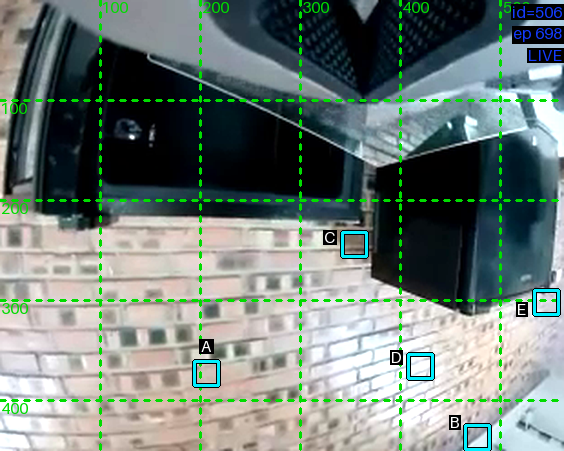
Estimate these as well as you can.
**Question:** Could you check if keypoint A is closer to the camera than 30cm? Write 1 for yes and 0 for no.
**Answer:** 0

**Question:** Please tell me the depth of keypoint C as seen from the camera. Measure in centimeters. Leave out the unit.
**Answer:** 80.7

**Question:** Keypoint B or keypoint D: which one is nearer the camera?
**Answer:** keypoint D

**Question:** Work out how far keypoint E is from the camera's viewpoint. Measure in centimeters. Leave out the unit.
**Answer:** 133.4

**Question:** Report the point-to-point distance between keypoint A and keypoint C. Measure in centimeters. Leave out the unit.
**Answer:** 55.0

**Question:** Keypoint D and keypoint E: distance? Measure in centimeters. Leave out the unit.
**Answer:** 138.6

